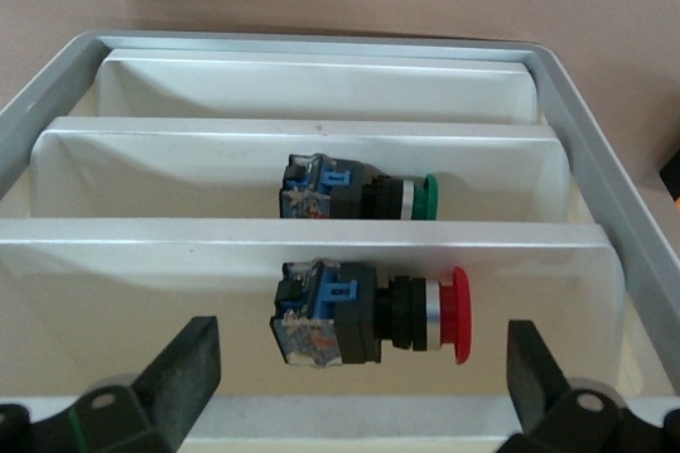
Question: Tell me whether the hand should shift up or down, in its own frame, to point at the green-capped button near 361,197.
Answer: up

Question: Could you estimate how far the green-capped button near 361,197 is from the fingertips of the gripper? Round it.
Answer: 9 cm

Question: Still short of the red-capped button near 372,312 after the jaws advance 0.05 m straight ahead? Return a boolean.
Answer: false

